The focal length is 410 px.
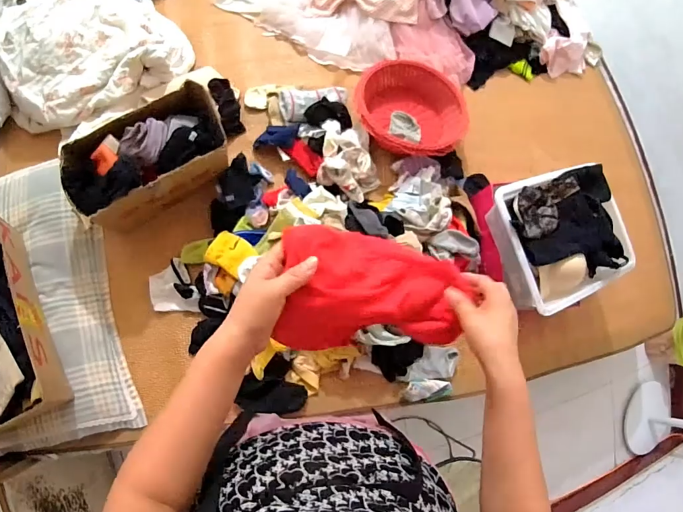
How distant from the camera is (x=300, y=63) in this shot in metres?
1.013

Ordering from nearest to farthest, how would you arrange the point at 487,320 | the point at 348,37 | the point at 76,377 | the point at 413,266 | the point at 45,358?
1. the point at 487,320
2. the point at 413,266
3. the point at 45,358
4. the point at 76,377
5. the point at 348,37

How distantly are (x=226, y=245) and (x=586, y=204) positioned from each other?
2.564 ft

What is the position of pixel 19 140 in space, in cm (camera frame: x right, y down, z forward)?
(-89.5, -34.8, 84.0)

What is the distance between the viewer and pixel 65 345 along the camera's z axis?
0.706m

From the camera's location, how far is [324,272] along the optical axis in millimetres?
441

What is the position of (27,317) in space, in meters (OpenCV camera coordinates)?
(-0.600, 0.101, 0.600)

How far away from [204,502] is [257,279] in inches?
9.82

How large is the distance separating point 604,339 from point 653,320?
260 mm

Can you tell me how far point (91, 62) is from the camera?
2.650 feet

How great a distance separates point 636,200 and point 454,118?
741 millimetres

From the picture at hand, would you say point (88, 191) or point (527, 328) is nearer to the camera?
point (88, 191)

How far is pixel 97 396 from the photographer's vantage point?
2.341 ft

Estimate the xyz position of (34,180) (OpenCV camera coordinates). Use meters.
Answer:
(-0.732, -0.200, 0.763)

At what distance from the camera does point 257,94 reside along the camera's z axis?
96.7 centimetres

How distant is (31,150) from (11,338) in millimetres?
594

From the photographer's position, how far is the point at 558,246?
0.754 meters

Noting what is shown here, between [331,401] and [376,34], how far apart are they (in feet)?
3.150

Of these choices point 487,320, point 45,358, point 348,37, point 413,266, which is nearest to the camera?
point 487,320

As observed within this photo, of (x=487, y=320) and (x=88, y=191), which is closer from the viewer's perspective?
(x=487, y=320)

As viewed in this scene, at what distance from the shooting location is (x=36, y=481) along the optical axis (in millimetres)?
627

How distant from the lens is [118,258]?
2.756ft

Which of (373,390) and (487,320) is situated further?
(373,390)
